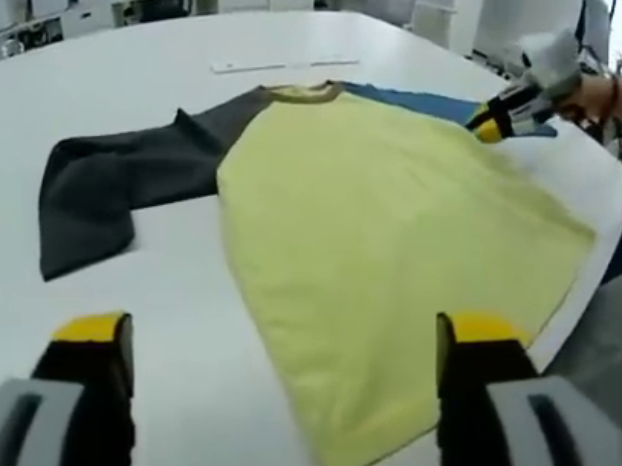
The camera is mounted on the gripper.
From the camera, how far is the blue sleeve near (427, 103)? Around 18.8in
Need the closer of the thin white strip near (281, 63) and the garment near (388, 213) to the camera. The garment
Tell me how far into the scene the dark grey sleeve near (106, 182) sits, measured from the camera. Around 9.7in
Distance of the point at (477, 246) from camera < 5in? No
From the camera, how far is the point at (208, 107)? Around 15.3in
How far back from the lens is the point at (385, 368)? Around 7.4in
